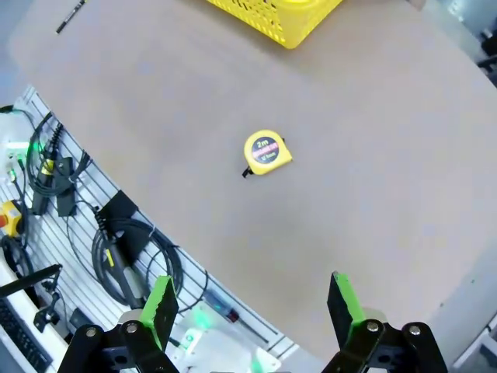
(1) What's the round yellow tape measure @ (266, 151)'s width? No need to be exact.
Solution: Maybe 6 cm.
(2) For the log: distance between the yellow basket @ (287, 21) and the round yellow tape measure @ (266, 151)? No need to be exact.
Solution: Somewhere around 18 cm.
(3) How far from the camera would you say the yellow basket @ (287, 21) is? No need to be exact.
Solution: About 29 cm from the camera.
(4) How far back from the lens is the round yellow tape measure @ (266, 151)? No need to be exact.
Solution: The depth is 39 cm.
